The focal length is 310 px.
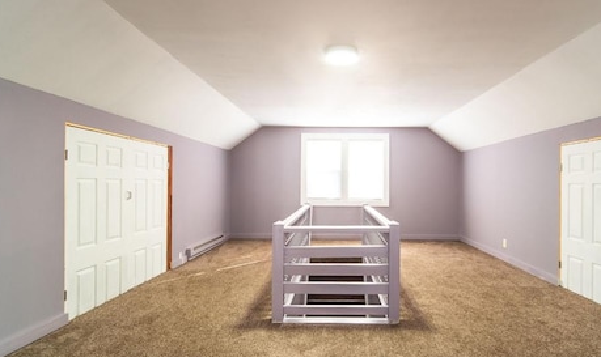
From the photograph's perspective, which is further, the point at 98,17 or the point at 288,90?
the point at 288,90

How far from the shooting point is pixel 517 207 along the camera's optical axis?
426 cm

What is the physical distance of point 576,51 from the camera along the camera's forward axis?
2425 mm

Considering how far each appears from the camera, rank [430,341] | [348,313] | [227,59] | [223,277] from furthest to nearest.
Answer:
[223,277] → [227,59] → [348,313] → [430,341]

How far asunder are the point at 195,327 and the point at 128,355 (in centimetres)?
51

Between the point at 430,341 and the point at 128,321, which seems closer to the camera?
the point at 430,341

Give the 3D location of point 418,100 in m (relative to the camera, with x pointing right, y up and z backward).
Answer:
(1.77, 1.15, -4.44)

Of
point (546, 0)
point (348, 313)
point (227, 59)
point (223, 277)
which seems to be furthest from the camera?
point (223, 277)

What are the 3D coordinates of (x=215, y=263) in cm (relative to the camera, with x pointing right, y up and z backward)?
(-125, -133, -499)

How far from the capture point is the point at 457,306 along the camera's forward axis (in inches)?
113

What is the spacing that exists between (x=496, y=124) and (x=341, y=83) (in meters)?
2.59

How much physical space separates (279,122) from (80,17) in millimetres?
4157

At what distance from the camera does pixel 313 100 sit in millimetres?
4694

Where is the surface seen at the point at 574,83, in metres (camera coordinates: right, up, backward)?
(2.72, 0.95, -2.75)

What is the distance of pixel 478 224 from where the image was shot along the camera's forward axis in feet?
18.0

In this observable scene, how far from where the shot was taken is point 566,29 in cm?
220

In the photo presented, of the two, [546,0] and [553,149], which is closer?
[546,0]

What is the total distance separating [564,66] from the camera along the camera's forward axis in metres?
2.65

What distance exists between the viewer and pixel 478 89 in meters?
3.78

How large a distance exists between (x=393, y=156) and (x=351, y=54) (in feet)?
13.4

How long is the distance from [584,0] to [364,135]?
15.9 ft

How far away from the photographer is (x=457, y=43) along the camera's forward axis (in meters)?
2.61

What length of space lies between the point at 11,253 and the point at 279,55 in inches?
103
